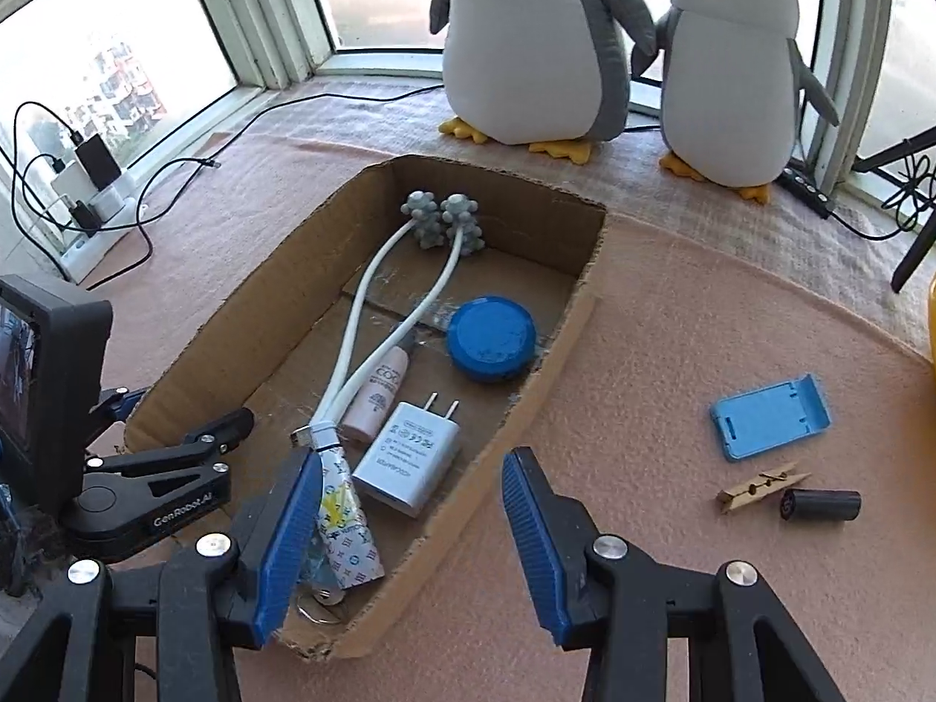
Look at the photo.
Pulling a string tight with the blue round lid as the anchor and the patterned lighter as the far end, which way does it stretch in the image, right or left? left
Which side of the frame, right or left, holds the wooden clothespin? right
After a horizontal mirror of the image, is the blue round lid found to the right or left of the patterned lighter? left
